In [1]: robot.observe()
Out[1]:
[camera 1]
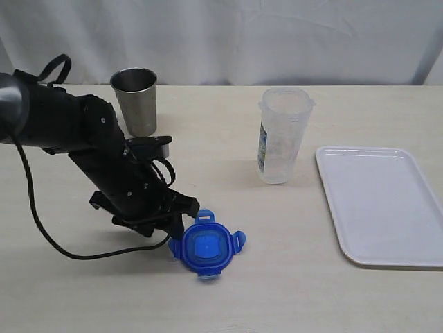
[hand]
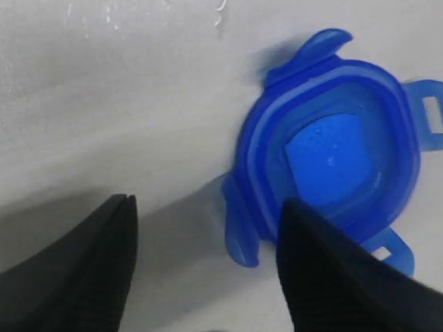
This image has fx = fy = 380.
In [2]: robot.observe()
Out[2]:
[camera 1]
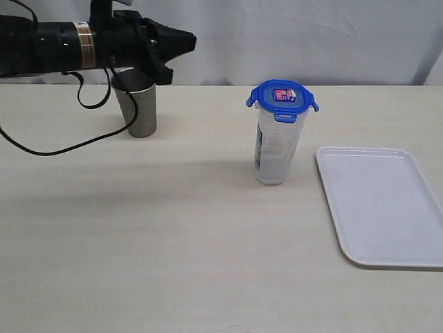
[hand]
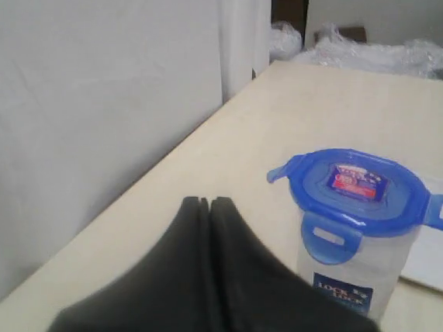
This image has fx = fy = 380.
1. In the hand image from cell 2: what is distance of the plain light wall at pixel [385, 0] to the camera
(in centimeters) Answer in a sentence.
In camera coordinates, the plain light wall at pixel [385, 0] has a depth of 170.3 centimeters.
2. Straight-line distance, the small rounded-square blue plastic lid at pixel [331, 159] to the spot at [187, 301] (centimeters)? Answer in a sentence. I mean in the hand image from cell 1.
The distance separating the small rounded-square blue plastic lid at pixel [331, 159] and the spot at [187, 301] is roughly 8.5 centimeters.
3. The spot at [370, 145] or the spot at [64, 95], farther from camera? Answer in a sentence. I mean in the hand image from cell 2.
Comparing the spot at [64, 95] and the spot at [370, 145], the more distant object is the spot at [370, 145].
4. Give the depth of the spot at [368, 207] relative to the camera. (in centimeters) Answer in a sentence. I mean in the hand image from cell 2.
The image puts the spot at [368, 207] at a depth of 23.7 centimeters.
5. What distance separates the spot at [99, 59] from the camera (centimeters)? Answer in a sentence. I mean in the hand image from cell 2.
From where the picture was taken, the spot at [99, 59] is about 45.0 centimeters away.
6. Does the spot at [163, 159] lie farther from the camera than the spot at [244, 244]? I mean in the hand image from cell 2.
Yep
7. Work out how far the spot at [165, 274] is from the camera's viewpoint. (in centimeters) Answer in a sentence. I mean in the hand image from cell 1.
Along the camera's viewing axis, the spot at [165, 274] is 15.9 centimeters out.
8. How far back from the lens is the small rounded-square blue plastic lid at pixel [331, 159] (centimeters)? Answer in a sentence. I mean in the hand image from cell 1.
The camera is separated from the small rounded-square blue plastic lid at pixel [331, 159] by 16.1 centimeters.
